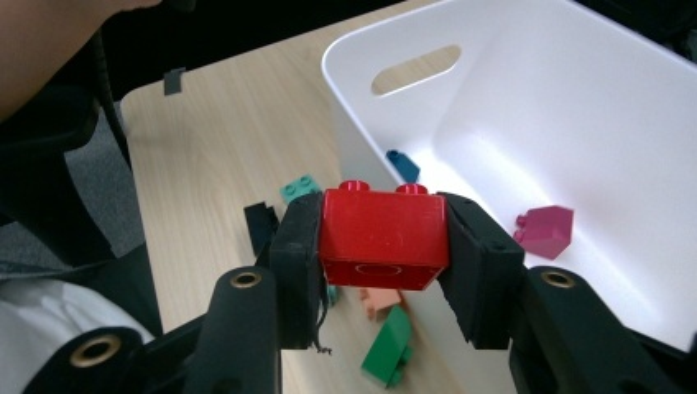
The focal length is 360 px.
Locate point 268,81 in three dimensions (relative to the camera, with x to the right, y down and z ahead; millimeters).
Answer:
(-97, -146, 444)

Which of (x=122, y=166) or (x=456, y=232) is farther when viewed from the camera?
(x=122, y=166)

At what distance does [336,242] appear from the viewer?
89 millimetres

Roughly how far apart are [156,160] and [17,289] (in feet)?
0.554

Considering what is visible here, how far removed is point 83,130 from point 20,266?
203mm

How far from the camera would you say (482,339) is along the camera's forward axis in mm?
76

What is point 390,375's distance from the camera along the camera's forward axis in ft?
0.739

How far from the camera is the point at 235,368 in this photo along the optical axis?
48 millimetres

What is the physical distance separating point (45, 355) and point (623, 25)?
78.85 inches

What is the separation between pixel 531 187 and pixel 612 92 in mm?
107

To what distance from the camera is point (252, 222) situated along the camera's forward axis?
11.53 inches

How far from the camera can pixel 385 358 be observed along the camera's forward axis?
230 mm

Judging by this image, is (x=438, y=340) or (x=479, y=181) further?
(x=479, y=181)

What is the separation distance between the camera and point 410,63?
1.478 ft

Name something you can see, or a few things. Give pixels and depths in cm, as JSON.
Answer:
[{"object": "red brick", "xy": [378, 238], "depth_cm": 8.9}]

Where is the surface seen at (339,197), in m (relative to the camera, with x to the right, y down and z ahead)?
(-0.002, 0.000, 0.093)

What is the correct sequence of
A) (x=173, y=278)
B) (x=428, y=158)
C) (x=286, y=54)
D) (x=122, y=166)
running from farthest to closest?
(x=122, y=166), (x=286, y=54), (x=428, y=158), (x=173, y=278)

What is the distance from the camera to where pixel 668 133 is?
0.717 ft
